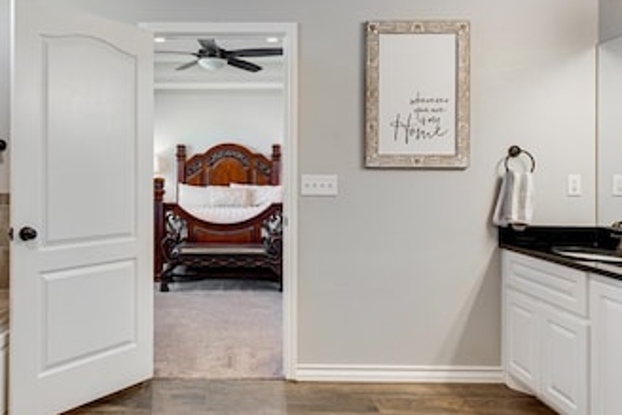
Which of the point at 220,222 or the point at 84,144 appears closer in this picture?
the point at 84,144

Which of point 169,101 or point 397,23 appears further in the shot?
point 169,101

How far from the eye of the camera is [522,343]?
297 cm

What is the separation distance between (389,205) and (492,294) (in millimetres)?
765

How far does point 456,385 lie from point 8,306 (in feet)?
8.05

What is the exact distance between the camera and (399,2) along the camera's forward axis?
118 inches

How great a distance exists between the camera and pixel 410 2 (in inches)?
118

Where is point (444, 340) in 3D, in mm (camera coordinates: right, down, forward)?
(724, 740, 3158)

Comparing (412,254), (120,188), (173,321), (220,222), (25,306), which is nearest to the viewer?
(25,306)

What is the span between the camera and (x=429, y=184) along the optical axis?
3082mm

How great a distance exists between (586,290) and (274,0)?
2097 mm

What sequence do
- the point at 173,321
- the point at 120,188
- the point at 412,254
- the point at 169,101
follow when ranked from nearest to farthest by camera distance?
the point at 120,188
the point at 412,254
the point at 173,321
the point at 169,101

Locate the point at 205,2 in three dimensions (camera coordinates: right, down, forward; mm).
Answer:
(-610, -1178, 2814)

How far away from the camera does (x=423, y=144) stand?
120 inches

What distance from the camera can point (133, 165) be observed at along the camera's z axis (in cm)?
267

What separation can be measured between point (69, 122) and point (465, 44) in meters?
2.21

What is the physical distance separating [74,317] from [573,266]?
2329 mm

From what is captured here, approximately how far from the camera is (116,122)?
2.57 m

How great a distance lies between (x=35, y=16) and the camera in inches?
85.6

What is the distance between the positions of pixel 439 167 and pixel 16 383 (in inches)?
96.2

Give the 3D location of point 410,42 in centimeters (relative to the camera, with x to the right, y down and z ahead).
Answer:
(54, -94, 299)

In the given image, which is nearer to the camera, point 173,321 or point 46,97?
point 46,97

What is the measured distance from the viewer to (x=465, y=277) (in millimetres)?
3147
